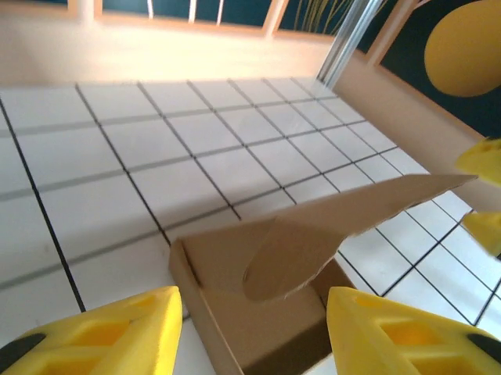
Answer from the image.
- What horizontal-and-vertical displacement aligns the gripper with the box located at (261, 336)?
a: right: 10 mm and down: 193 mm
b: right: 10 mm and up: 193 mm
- a
